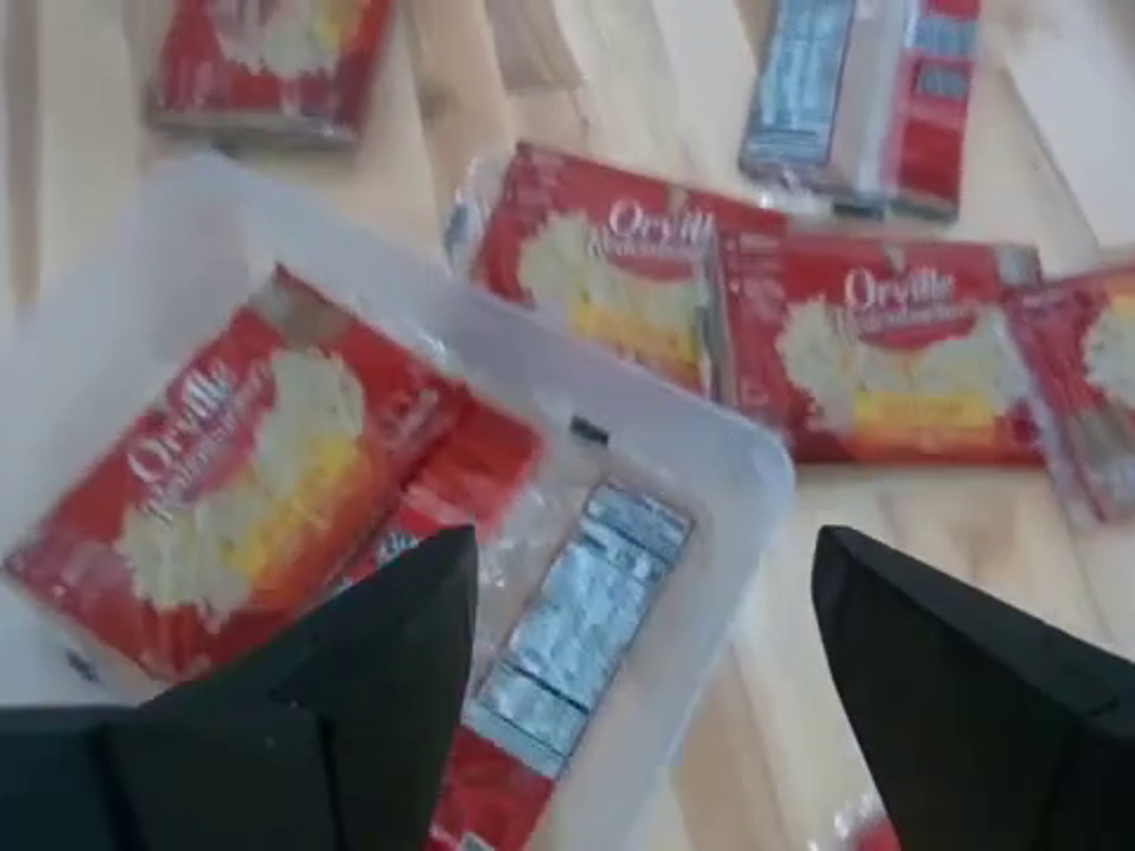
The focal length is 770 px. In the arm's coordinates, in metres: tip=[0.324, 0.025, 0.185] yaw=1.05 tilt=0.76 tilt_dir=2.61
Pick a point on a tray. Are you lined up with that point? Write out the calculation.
Tray: pixel (746, 483)
Spot straight below the gripper: (604, 679)
Offset right in the picture ≈ 0.058 m
Offset up in the picture ≈ 0.077 m
Picture right, in the arm's axes = (cos(yaw), sin(yaw)) = (cos(1.05), sin(1.05)) = (0.498, 0.867)
Picture up, in the arm's axes = (-sin(yaw), cos(yaw)) = (-0.867, 0.498)
Move = offset right × picture right + offset up × picture up = 0.058 × (0.498, 0.867) + 0.077 × (-0.867, 0.498) = (-0.038, 0.089) m
Target = tip + move = (0.324, 0.025) + (-0.038, 0.089) = (0.286, 0.114) m
Distance to move = √((-0.038)² + 0.089²) = 0.097 m
Lined up (within 0.02 m)? 0.097 ≥ 0.02, so no
